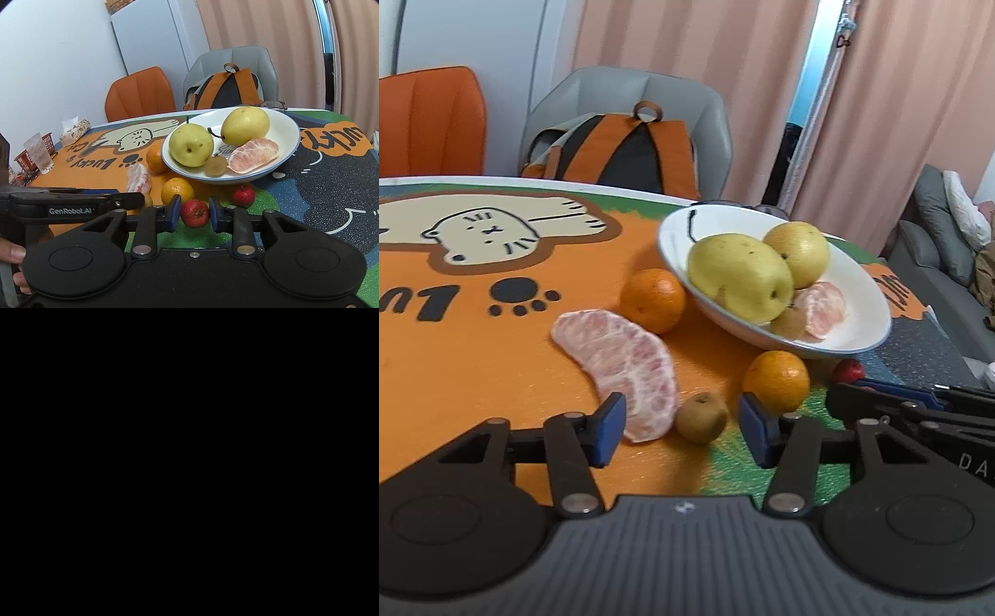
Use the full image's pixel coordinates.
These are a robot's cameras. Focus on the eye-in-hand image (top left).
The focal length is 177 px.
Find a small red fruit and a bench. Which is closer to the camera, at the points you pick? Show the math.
Small red fruit: pixel (195, 213), depth ≈ 12.2 cm
Bench: pixel (319, 189), depth ≈ 17.0 cm
Compare the depths: 12.2 < 17.0
Answer: small red fruit
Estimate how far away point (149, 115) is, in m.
1.124
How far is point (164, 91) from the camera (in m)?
1.018
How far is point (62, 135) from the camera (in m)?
0.575
